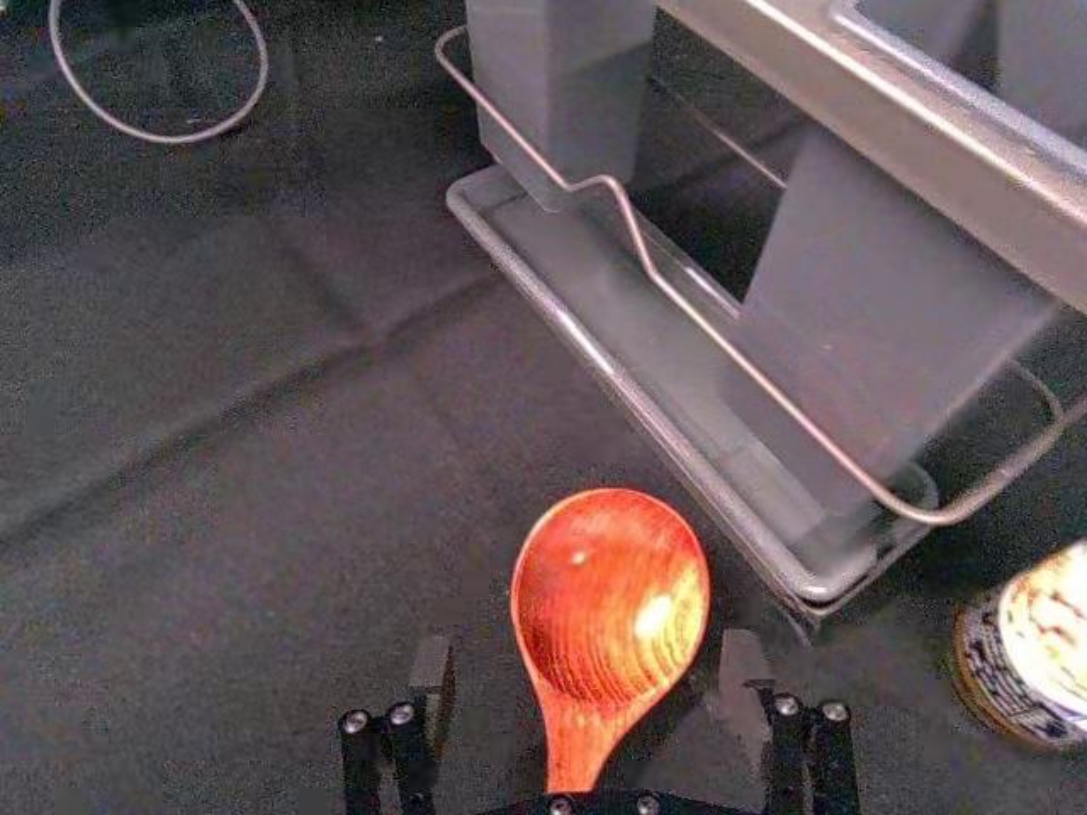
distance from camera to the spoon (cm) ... 21.2
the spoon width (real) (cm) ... 5.7
